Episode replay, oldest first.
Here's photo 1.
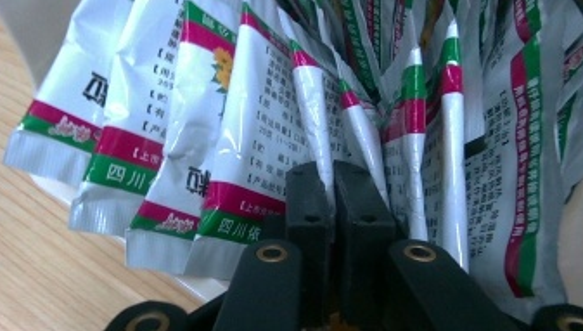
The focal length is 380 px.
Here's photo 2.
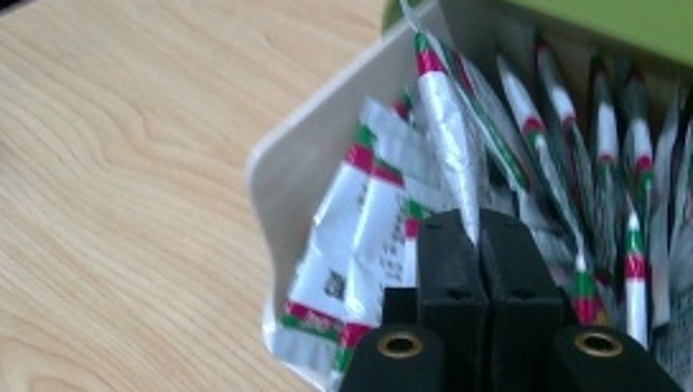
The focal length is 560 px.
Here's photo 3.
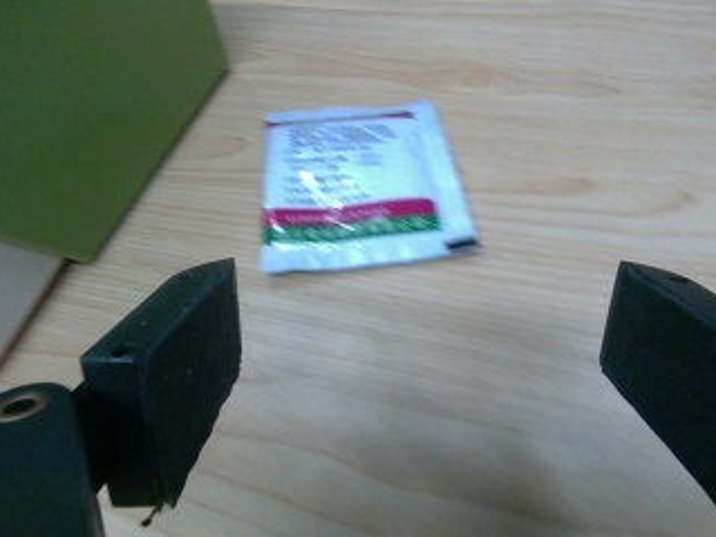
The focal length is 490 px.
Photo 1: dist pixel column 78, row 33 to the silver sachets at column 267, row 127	2 inches
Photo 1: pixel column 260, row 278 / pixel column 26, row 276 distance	5 inches
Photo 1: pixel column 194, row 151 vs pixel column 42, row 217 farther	Pixel column 42, row 217
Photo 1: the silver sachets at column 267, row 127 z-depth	4 inches
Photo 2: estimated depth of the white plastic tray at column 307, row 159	6 inches
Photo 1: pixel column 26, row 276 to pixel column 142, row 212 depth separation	2 inches
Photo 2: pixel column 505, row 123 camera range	7 inches
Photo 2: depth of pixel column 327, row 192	7 inches
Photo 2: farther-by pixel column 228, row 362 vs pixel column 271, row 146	3 inches
